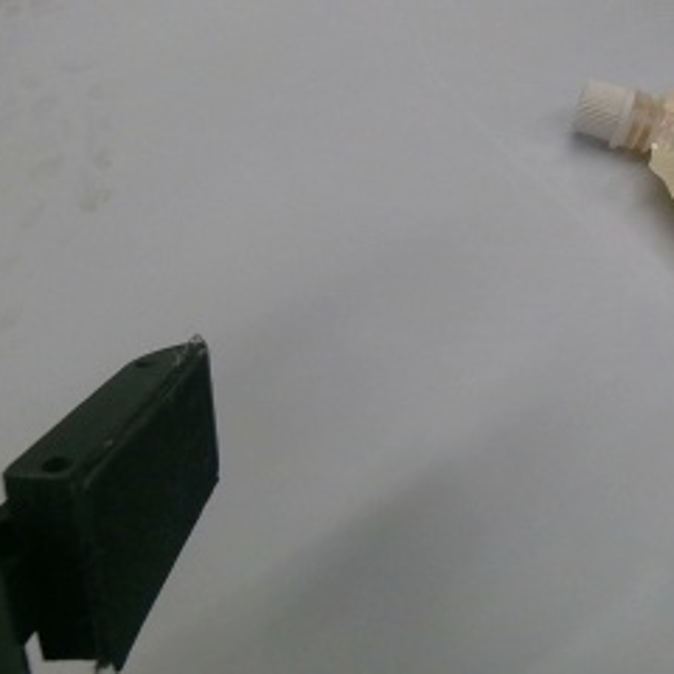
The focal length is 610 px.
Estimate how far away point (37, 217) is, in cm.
21.2
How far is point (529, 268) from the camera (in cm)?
18.4
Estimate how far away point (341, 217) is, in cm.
20.2
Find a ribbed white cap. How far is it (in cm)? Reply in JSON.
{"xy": [608, 99], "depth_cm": 20.1}
